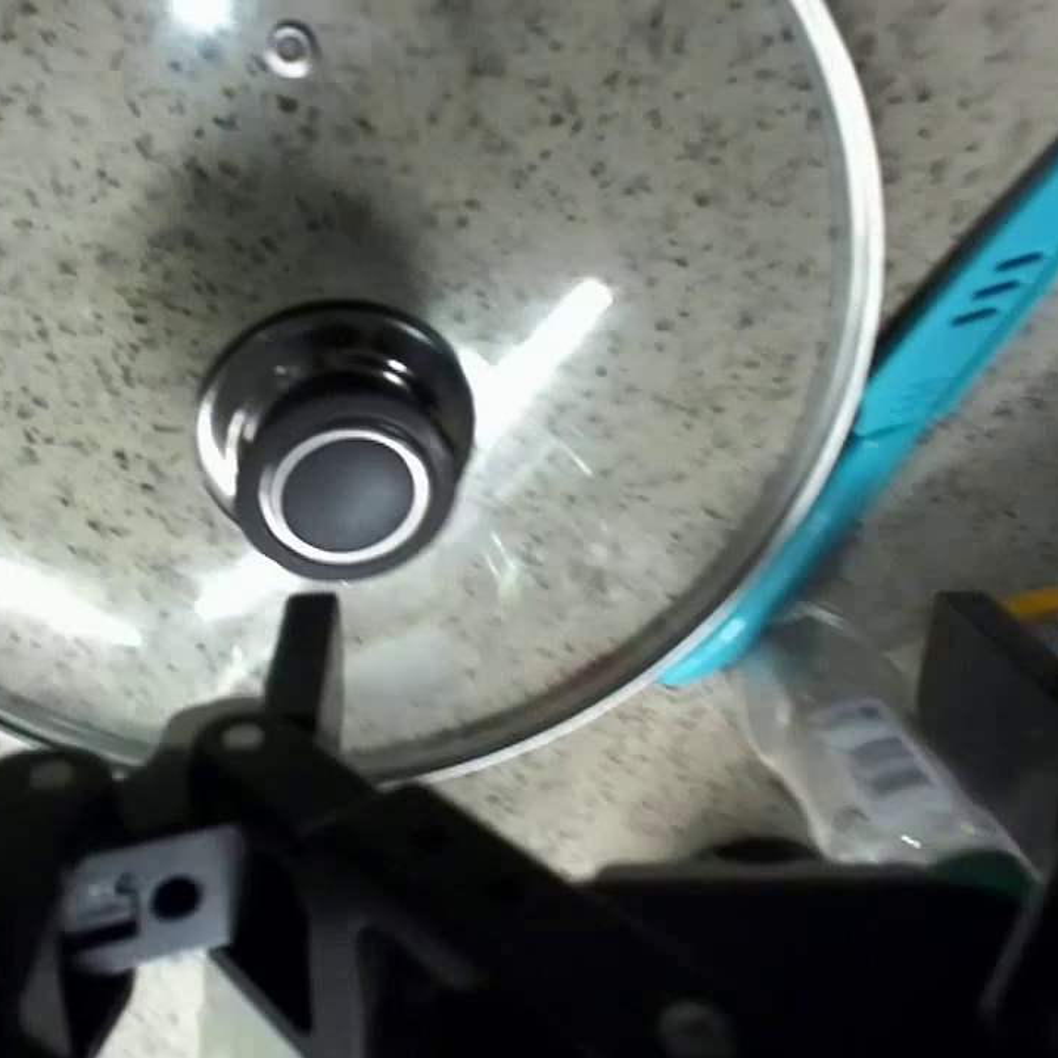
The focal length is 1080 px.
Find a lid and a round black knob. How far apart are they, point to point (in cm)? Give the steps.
Lid: at (224, 304), depth ≈ 24.8 cm
Round black knob: at (348, 461), depth ≈ 21.0 cm
Gap in the image plane ≈ 5.0 cm
Depth gap = 24.8 − 21.0 = 3.8 cm
Distance = √(gap in the image plane² + depth gap²) = √(5.0² + 3.8²) = 6.3 cm
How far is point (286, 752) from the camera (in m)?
0.11
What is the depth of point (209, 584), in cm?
29.1
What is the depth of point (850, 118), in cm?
23.9
